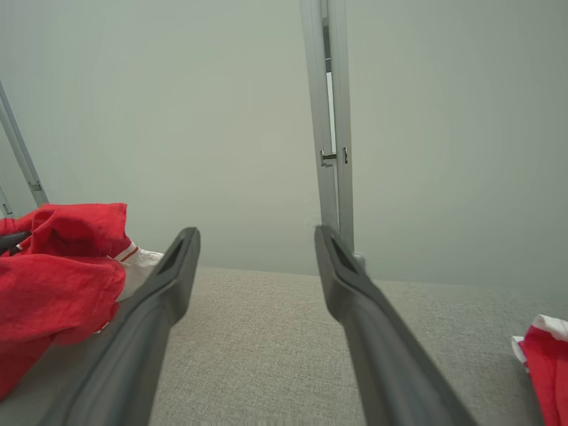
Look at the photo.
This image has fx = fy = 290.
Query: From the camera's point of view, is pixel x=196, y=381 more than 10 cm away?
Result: Yep
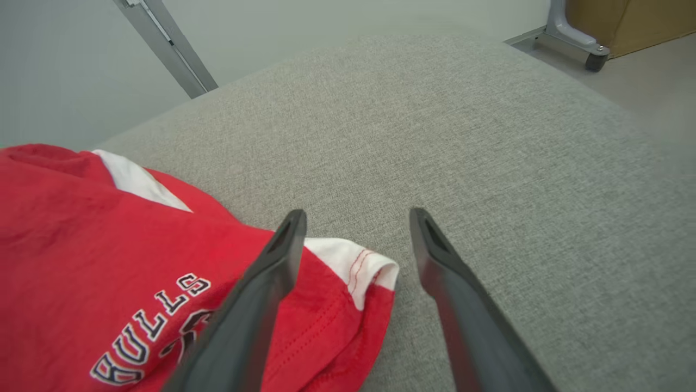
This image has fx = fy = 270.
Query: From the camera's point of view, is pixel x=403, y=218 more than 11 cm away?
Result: Yep
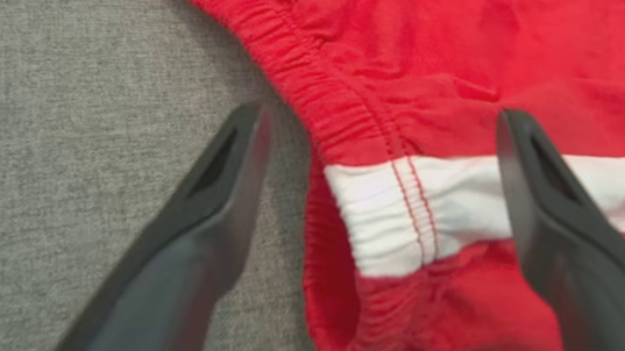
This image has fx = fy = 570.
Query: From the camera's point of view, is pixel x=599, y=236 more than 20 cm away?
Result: Nope
